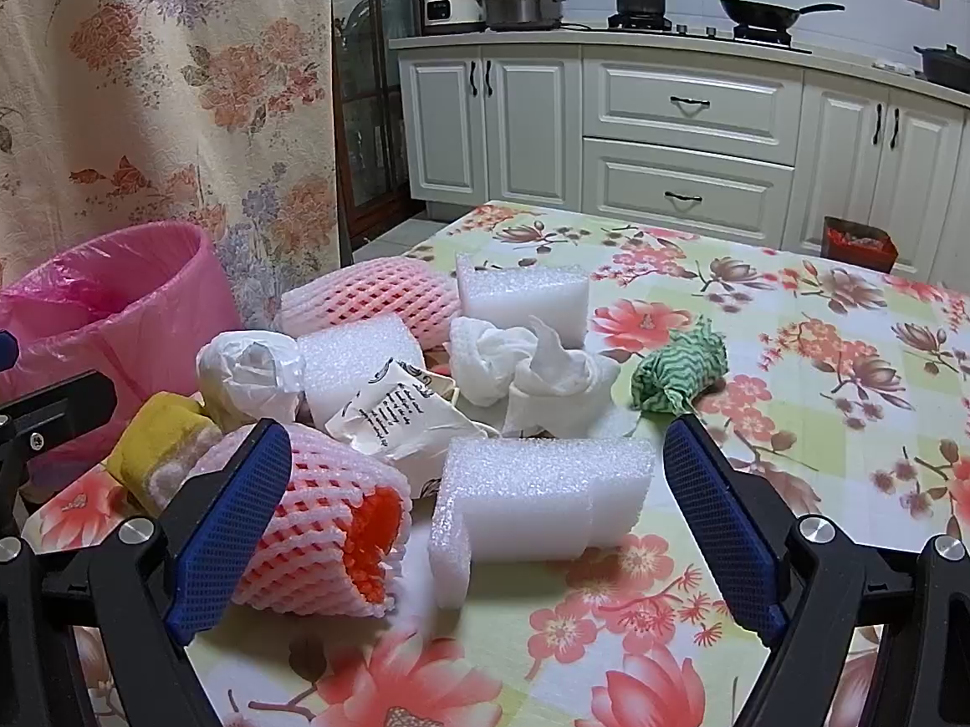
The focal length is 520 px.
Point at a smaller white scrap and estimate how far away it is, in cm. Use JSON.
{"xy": [528, 500], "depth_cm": 19.3}
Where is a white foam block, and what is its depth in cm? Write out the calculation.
Position in the image: (501, 297)
Opposite edges: (459, 294), (587, 310)
Apparent size = √((587 - 459)² + (310 - 294)²) = 129 px
Physical size ≈ 8.8 cm
Depth = focal length · physical size / apparent size = 520 · 8.8 / 129 = 35.5 cm
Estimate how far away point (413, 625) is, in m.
0.188
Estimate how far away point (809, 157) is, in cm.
135.6
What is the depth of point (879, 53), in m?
1.419
